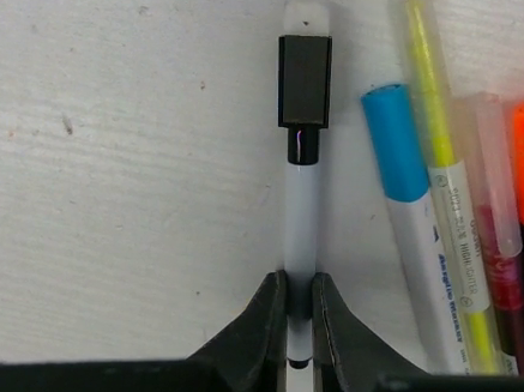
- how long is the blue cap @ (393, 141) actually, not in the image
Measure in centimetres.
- ~3.1 centimetres
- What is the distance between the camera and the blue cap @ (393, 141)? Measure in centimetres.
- ~12.3 centimetres
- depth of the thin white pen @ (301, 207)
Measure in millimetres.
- ~134 millimetres
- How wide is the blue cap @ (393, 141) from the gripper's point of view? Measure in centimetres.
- ~1.2 centimetres
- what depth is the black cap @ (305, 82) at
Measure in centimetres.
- ~11.6 centimetres
